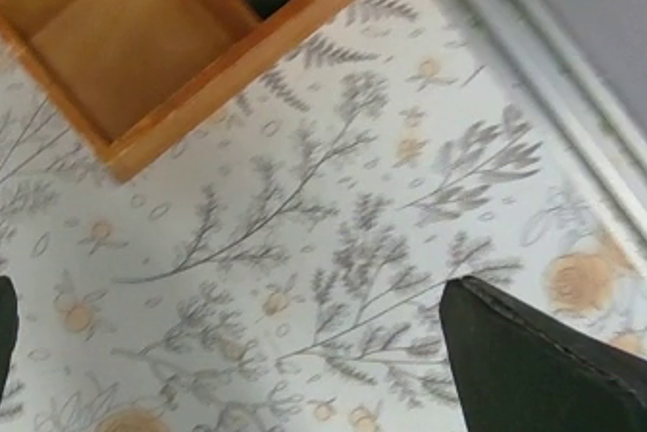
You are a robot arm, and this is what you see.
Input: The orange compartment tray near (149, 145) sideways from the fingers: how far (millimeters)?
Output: 37 mm to the left, approximately.
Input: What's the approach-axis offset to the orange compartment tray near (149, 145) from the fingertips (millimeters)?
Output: 153 mm from the fingertips.
